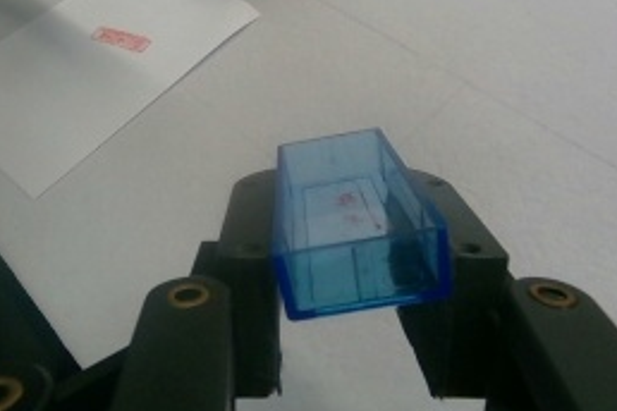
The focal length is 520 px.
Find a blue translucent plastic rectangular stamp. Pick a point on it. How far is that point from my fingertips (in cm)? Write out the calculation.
Where the fingertips would meet: pixel (331, 213), depth ≈ 11.2 cm
Blue translucent plastic rectangular stamp: pixel (359, 249), depth ≈ 7.5 cm
Forward = object depth - fingertip depth = 7.5 - 11.2 = -3.7 cm
Right of the fingertips ≈ 0.1 cm
Down from the fingertips ≈ 0.3 cm
Straight-line distance = sqrt(forward^2 + right^2 + down^2) = sqrt((-3.7)^2 + 0.1^2 + 0.3^2) = 3.7 cm
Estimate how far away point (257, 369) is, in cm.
8.0
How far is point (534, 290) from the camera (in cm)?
7.2
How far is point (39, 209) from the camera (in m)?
0.22
